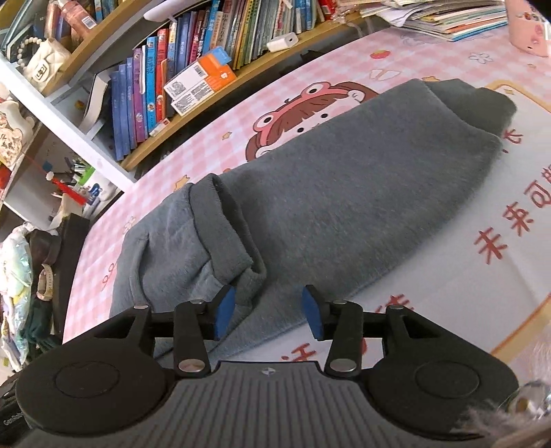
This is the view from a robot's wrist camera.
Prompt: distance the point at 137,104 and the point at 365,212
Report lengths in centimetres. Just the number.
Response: 55.3

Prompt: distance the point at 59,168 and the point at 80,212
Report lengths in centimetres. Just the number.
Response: 25.9

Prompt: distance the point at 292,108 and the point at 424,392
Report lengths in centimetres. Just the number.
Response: 37.9

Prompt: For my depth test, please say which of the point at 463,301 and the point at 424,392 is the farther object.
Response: point at 463,301

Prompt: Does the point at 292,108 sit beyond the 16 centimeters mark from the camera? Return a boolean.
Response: True

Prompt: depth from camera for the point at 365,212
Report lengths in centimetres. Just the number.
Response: 18.6

